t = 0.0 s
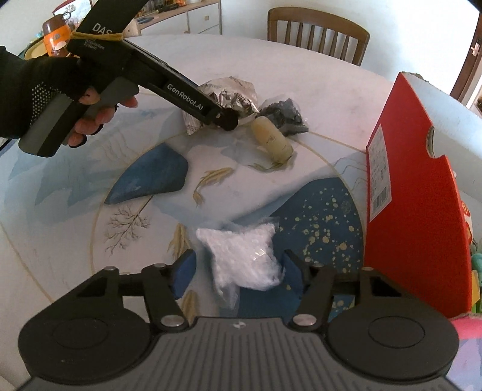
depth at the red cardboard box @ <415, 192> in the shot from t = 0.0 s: 4.4 inches
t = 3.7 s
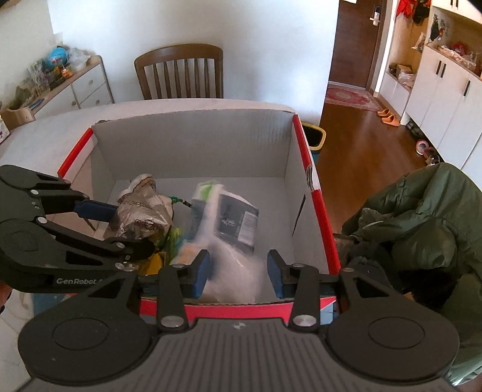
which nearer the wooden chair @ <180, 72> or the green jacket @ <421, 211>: the green jacket
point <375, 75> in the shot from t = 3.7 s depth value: 83.1 inches
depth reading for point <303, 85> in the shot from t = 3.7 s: 42.2 inches
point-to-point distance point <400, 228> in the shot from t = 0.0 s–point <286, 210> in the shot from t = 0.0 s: 3.8 inches
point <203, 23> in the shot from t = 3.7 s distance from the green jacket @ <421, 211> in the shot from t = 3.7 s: 45.9 inches
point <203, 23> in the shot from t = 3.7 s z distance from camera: 33.3 inches
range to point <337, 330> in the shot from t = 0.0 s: 1.9 inches
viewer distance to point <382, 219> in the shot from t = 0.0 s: 6.0 inches
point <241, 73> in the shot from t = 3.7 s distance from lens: 41.7 inches
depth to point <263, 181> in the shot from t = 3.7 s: 12.6 inches
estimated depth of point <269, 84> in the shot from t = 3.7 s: 43.2 inches
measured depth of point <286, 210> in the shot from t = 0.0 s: 7.5 inches
